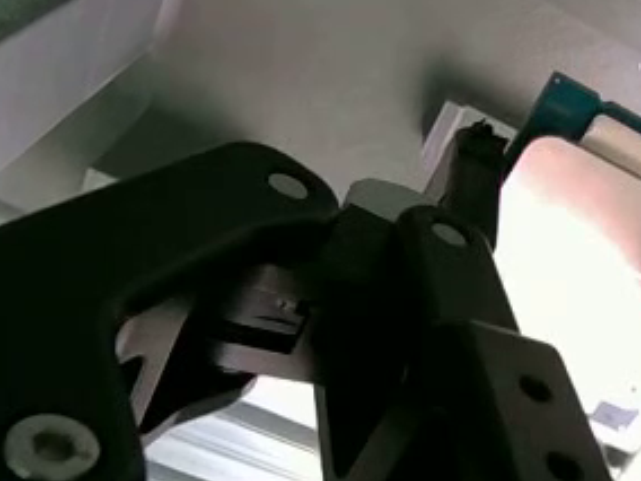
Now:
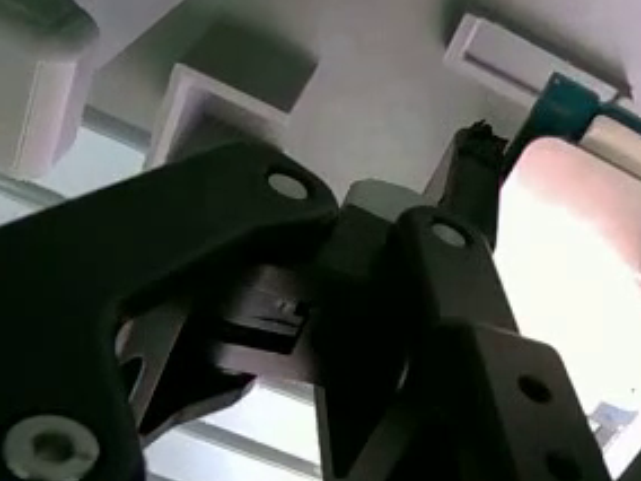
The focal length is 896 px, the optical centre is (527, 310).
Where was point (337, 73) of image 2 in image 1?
hidden
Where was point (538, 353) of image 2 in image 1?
on the gripper
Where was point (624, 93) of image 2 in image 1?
hidden
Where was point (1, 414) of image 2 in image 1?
on the gripper
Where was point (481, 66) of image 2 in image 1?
hidden
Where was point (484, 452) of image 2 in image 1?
on the gripper
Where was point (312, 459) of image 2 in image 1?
out of view
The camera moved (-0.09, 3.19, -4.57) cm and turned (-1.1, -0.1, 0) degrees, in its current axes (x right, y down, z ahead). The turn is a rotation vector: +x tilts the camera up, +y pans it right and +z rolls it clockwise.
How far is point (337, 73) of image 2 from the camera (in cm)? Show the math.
Match in image 1: hidden, so can't triangulate
Depth ~ 28.3 cm
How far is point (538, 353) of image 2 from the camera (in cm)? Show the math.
Match in image 1: it moves with the camera, so can't triangulate
Depth ~ 9.5 cm
